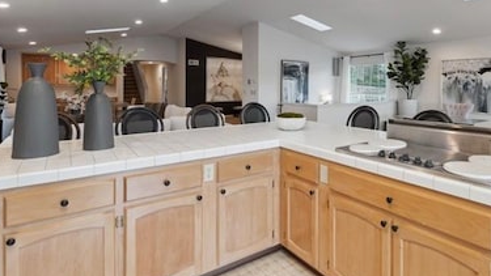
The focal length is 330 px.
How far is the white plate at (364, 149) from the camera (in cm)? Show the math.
Edges: (348, 146), (379, 151)
Real size ≈ 18.5 cm
Size in the image = √((379 - 348)² + (151 - 146)²) = 31 px
Distance = focal length × real size / size in the image = 330 × 18.5 / 31 = 196.9 cm
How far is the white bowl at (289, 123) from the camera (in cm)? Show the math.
Edges: (276, 123), (306, 123)
Real size ≈ 25.6 cm
Size in the image = 306 - 276 = 30 px
Distance = focal length × real size / size in the image = 330 × 25.6 / 30 = 281.6 cm
